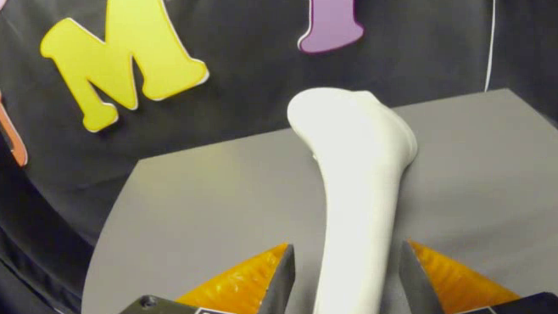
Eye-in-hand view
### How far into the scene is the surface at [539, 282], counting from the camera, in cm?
8.8 centimetres.

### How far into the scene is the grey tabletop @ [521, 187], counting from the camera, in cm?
14.6 centimetres.

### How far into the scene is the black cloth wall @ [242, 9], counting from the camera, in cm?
44.8 centimetres.

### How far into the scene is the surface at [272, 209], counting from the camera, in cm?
22.2 centimetres.

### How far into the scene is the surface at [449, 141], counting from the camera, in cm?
21.7 centimetres.

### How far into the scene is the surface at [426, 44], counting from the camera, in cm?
50.5 centimetres.

